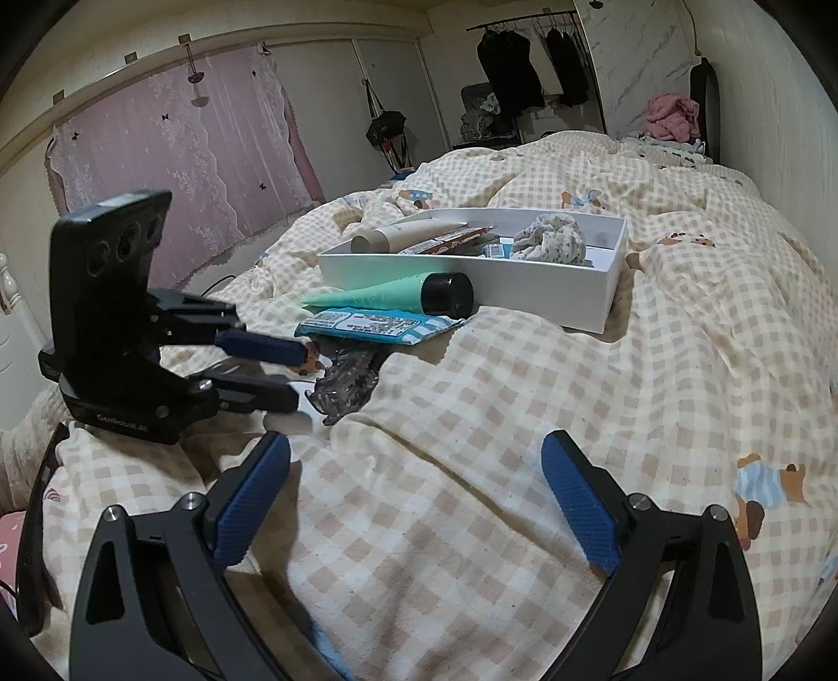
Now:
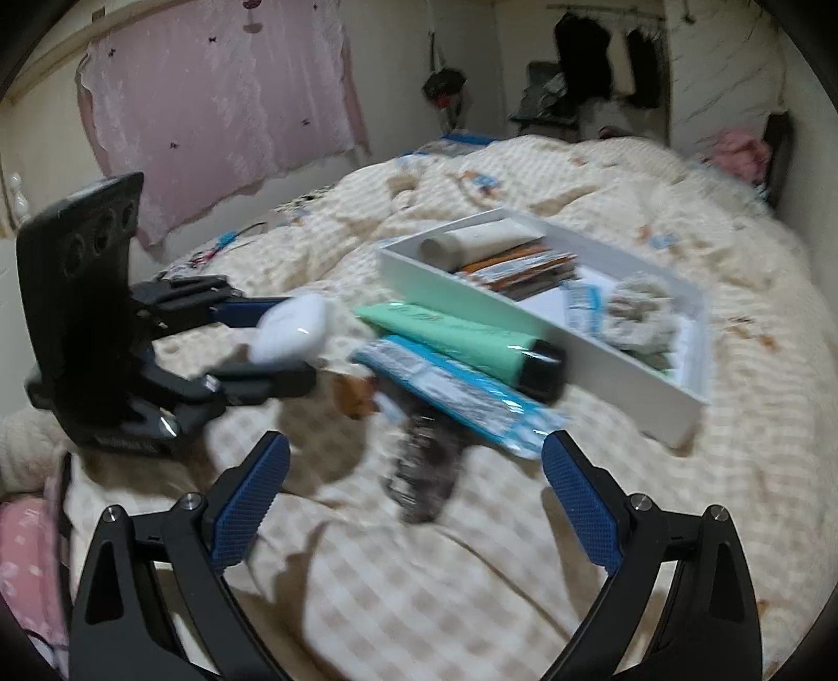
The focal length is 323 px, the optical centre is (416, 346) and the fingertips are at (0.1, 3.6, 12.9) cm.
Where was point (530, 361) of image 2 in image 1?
[430, 287]
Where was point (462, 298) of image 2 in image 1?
[382, 268]
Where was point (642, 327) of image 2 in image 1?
[541, 245]
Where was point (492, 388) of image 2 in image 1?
[400, 314]
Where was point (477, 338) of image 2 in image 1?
[391, 287]
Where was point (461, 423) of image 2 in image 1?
[369, 340]
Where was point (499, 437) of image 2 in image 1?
[398, 337]
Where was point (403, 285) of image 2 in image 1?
[341, 280]
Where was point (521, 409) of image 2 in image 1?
[422, 319]
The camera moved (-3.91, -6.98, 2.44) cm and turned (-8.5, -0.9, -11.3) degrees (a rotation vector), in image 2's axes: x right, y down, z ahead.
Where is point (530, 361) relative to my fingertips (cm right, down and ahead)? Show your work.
Same point in image 1: (430, 287)
Lens distortion: small
Without the rotation = (430, 287) rotated by (8.5, 0.9, 11.3) degrees = (452, 241)
Parallax in y = 241 − 361 = -120 px
Pixels from centre = 241 − 346 = -105 px
Depth = (focal length × move down − pixels from centre × move ahead) ÷ parallax = (323 × (-6.98) − (-105) × 2.44) ÷ (-120) = (-2254.54 − (-256.2)) ÷ (-120) = -1998.34 ÷ (-120) = 16.7 cm
Right of the camera ≈ 6.1 cm
Down from the camera ≈ 0.8 cm
From the fingertips = (right, down, depth) − fingertips = (6.1, 0.8, 16.7) − (0.1, 3.6, 12.9) = (6.0, -2.8, 3.8) cm
Between the fingers? no
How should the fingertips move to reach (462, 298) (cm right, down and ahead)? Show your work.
Same point in image 1: (382, 268)
Lens distortion: small
Without the rotation = (382, 268) rotated by (8.5, 0.9, 11.3) degrees = (407, 210)
Parallax in y = 210 − 298 = -88 px
Pixels from centre = 210 − 346 = -136 px
Depth = (focal length × move down − pixels from centre × move ahead) ÷ parallax = (323 × (-6.98) − (-136) × 2.44) ÷ (-88) = (-2254.54 − (-331.84)) ÷ (-88) = -1922.7 ÷ (-88) = 21.8 cm
Right of the camera = (x − centre x) × depth ÷ focal length = (462 − 416) × 21.8 ÷ 323 = 3.1 cm
Down from the camera = (y − centre y) × depth ÷ focal length = (298 − 346) × 21.8 ÷ 323 = -3.2 cm
From the fingertips = (right, down, depth) − fingertips = (3.1, -3.2, 21.8) − (0.1, 3.6, 12.9) = (3.0, -6.8, 8.9) cm
Between the fingers? no
